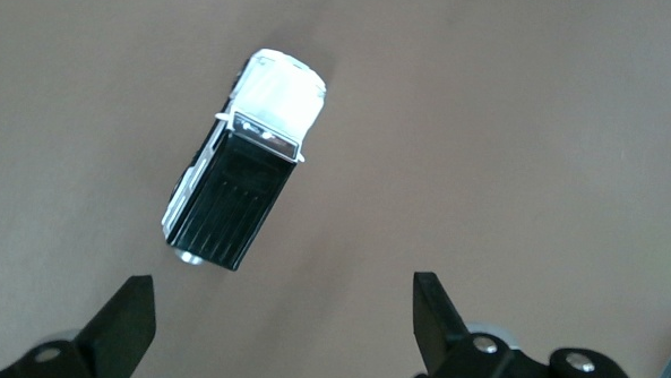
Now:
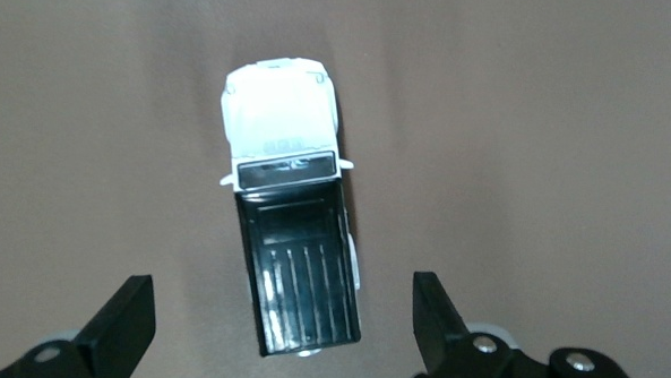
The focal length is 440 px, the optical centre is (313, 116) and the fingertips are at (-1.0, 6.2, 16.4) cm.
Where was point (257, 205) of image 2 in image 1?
[235, 146]
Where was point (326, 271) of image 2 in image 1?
[247, 213]
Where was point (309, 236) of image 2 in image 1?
[254, 187]
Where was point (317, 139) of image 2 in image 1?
[293, 130]
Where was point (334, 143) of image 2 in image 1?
[301, 139]
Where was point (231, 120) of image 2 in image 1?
[248, 79]
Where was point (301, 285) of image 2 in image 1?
[224, 213]
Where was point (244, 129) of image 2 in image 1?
[254, 91]
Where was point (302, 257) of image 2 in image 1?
[239, 196]
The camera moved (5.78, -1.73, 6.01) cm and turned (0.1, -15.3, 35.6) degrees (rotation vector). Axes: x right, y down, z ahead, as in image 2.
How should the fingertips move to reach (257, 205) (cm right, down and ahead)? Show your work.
In image 1: (235, 146)
Lens distortion: small
With the camera's turn undone = (235, 146) rotated by (-0.1, 15.3, -35.6) degrees = (378, 151)
Parallax in x = 378 - 257 = 121 px
Pixels from centre = 378 - 313 = 65 px
Depth = (focal length · move right - pixels from centre · move ahead) / parallax = (440 · 5.78 - 65 · 6.01) / 121 = (2543.2 - 390.65) / 121 = 2152.55 / 121 = 17.8 cm
Right of the camera = (x - centre x) · depth / focal length = (257 - 313) · 17.8 / 440 = -2.3 cm
Down from the camera = (y - centre y) · depth / focal length = (205 - 116) · 17.8 / 440 = 3.6 cm
Offset = (right, down, depth) - fingertips = (-2.3, 3.6, 17.8) - (-1.0, 6.2, 16.4) = (-1.3, -2.6, 1.4) cm
Would closing now pinch that exact spot? no
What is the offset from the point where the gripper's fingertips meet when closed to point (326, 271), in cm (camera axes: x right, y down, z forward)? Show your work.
In image 1: (247, 213)
Lens distortion: small
With the camera's turn undone = (247, 213) rotated by (-0.1, 15.3, -35.6) degrees = (428, 200)
Parallax in x = 428 - 326 = 102 px
Pixels from centre = 428 - 313 = 115 px
Depth = (focal length · move right - pixels from centre · move ahead) / parallax = (440 · 5.78 - 115 · 6.01) / 102 = (2543.2 - 691.15) / 102 = 1852.05 / 102 = 18.2 cm
Right of the camera = (x - centre x) · depth / focal length = (326 - 313) · 18.2 / 440 = 0.5 cm
Down from the camera = (y - centre y) · depth / focal length = (271 - 116) · 18.2 / 440 = 6.4 cm
Offset = (right, down, depth) - fingertips = (0.5, 6.4, 18.2) - (-1.0, 6.2, 16.4) = (1.5, 0.2, 1.8) cm
Would closing now pinch that exact spot? no
